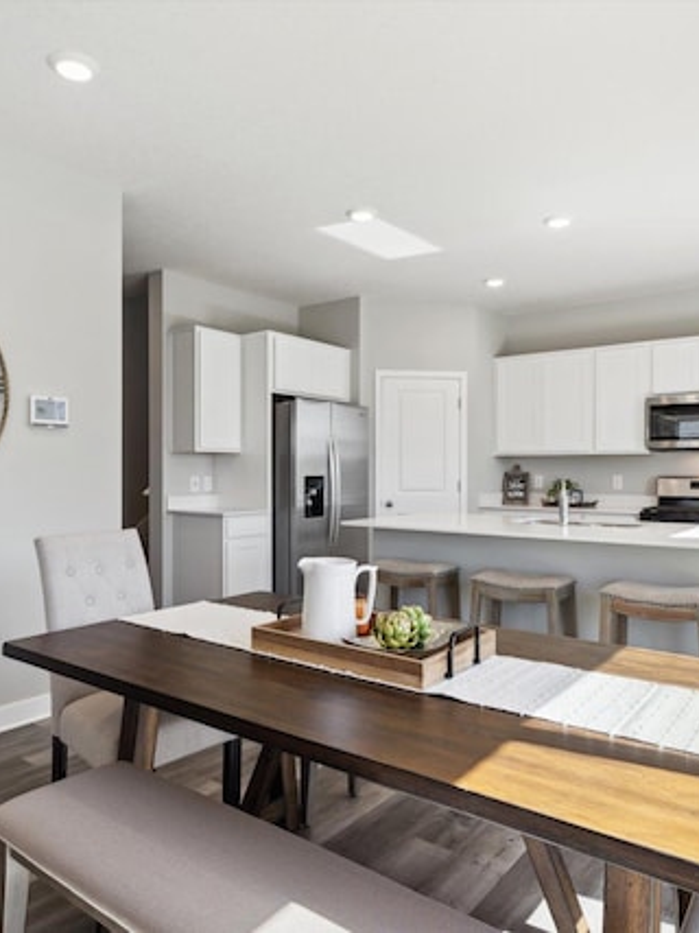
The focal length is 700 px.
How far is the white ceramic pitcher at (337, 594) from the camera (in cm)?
168.8
